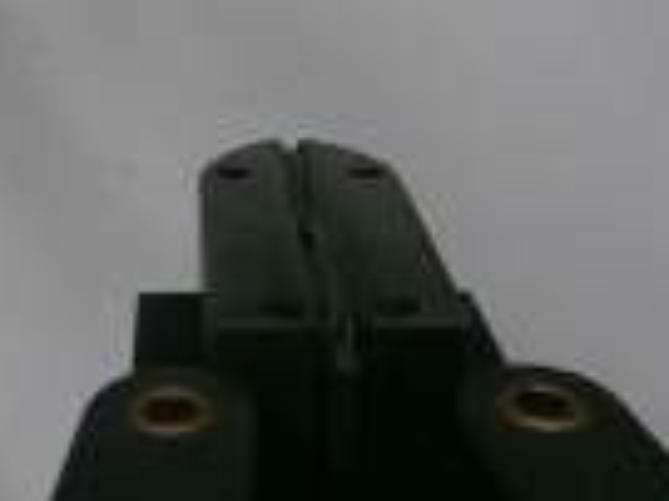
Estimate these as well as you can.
Question: How much distance separates the camera from point (512,334)?
(A) 12.3 in (B) 7.9 in
Answer: (B)

Question: Is the distance from the camera to point (443,210) greater than the distance to point (418,498)?
(A) Yes (B) No
Answer: (A)

Question: Measure the straight-line distance from point (512,334) to point (2,121).
(A) 2.3 in (B) 4.2 in
Answer: (B)

Question: For the log: distance between point (443,210) and point (512,7)?
(A) 2.0 in (B) 8.4 in (C) 4.1 in
Answer: (A)

Question: Is the camera more than 15 in away from point (512,7)?
(A) Yes (B) No
Answer: (B)

Question: the camera and point (7,141) less than 10 in apart?
(A) No (B) Yes
Answer: (B)

Question: Compute the depth of point (2,121) in camera coordinates.
(A) 5.7 in (B) 4.0 in (C) 8.2 in
Answer: (C)

Question: Tell me the distance from the viewpoint to point (651,62).
(A) 8.9 in (B) 5.0 in
Answer: (A)

